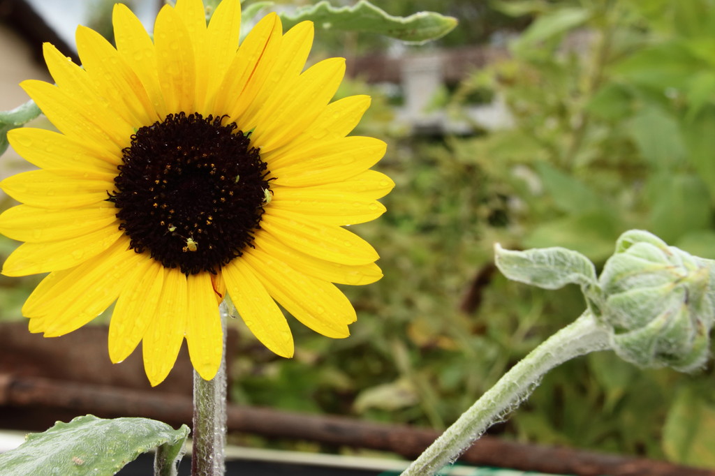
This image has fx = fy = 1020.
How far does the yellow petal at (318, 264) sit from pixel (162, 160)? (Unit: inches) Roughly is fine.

2 inches

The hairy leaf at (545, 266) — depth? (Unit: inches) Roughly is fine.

9 inches

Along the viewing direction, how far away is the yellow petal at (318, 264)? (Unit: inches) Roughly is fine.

9 inches

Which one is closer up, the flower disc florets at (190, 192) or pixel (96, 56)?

pixel (96, 56)

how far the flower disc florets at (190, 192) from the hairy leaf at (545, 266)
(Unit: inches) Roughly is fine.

3 inches

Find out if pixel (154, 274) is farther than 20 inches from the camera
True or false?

false

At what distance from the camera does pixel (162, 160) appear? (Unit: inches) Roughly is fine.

9 inches

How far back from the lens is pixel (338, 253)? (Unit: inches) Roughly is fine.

9 inches

